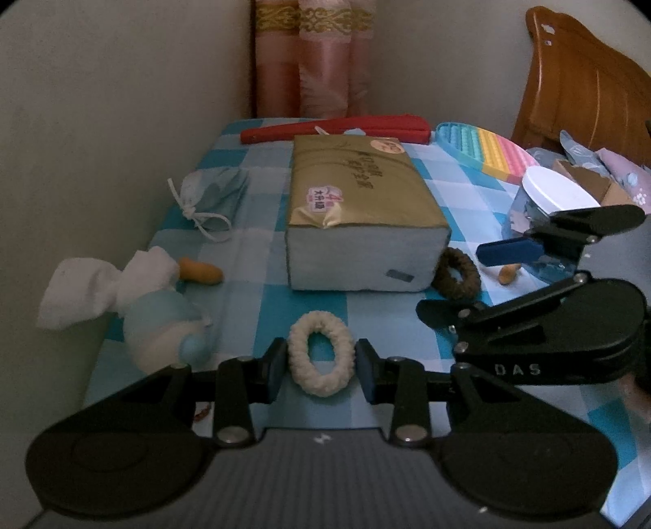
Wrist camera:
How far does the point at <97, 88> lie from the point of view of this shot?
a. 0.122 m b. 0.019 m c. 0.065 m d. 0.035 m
a.
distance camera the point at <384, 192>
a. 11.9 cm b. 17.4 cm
b.
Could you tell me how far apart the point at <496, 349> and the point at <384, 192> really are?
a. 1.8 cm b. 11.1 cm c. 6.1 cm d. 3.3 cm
b.
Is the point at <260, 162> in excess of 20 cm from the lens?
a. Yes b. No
a.
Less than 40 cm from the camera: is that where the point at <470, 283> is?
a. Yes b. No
a.
